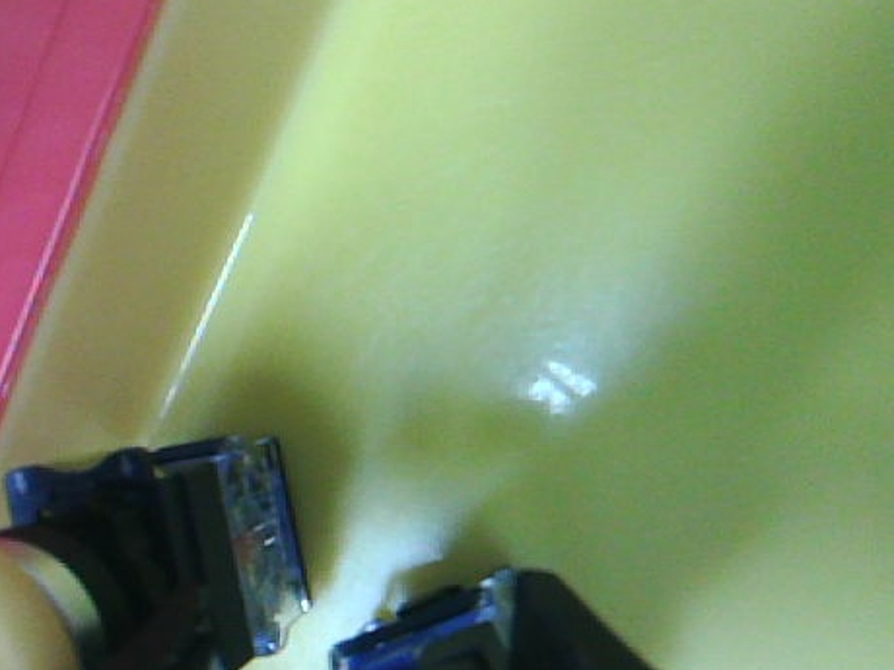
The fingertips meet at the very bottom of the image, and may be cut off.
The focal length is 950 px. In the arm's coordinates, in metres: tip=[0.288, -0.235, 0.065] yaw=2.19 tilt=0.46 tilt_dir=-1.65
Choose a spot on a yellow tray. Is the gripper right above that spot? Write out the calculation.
Yellow tray: at (580, 253)
Spot straight below the gripper: (460, 581)
Gap right in the image ≈ 0.016 m
Gap up in the image ≈ 0.050 m
Image right, in the arm's axes = (cos(yaw), sin(yaw)) = (cos(2.19), sin(2.19)) = (-0.580, 0.814)
Image up, in the arm's axes = (-sin(yaw), cos(yaw)) = (-0.814, -0.580)
Move = gap right × image right + gap up × image up = 0.016 × (-0.580, 0.814) + 0.050 × (-0.814, -0.580) = (-0.050, -0.016) m
Goal = tip + move = (0.288, -0.235) + (-0.050, -0.016) = (0.238, -0.251) m
Length of the move = √((-0.050)² + (-0.016)²) = 0.052 m
Lined up (within 0.02 m)? 0.052 ≥ 0.02, so no
